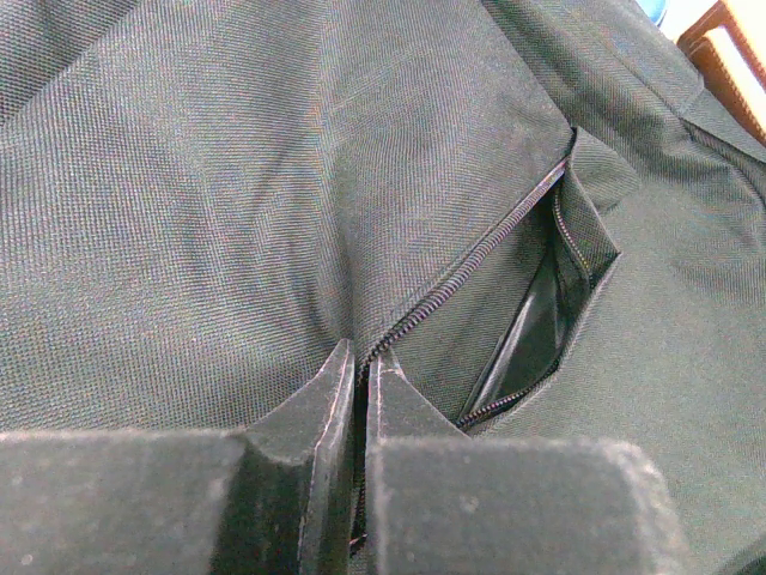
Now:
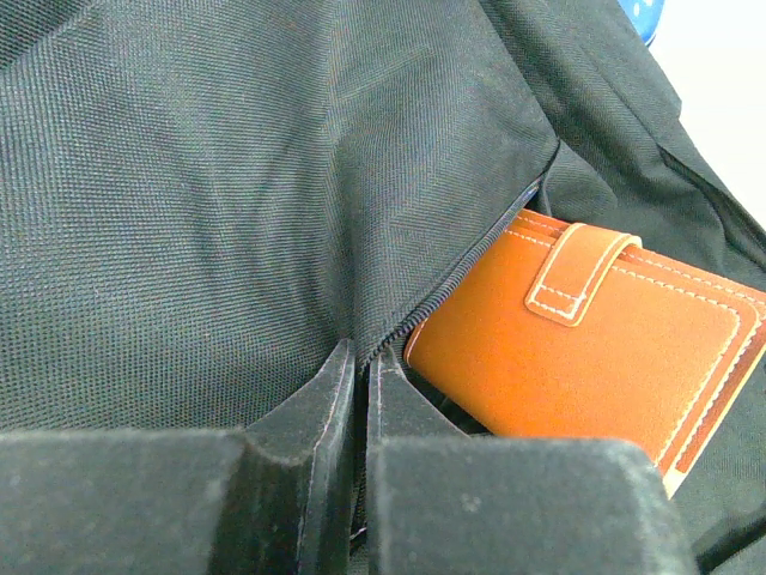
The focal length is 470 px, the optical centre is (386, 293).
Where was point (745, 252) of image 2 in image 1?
out of view
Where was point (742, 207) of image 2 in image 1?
out of view
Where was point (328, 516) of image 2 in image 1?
on the gripper
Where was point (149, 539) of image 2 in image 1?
on the gripper
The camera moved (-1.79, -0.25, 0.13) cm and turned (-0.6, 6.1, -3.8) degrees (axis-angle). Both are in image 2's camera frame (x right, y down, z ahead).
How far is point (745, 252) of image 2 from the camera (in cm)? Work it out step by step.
Same point in image 1: out of view, so can't triangulate
Depth ~ 22.7 cm
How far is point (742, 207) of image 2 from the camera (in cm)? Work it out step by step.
Same point in image 1: out of view, so can't triangulate
Depth ~ 21.6 cm
